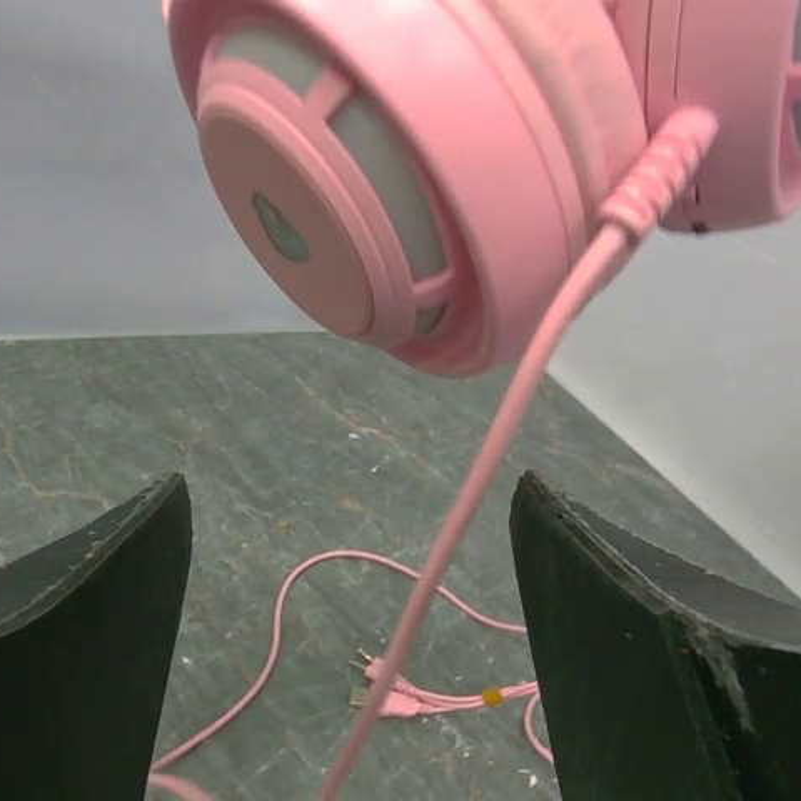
Prompt: Given the gripper's current pointing direction, how far ahead of the fingertips is the pink headphones at x=428, y=129?
Response: Around 1.8 cm.

Prompt: left or right of the gripper, the pink headphones at x=428, y=129?
Response: Right.

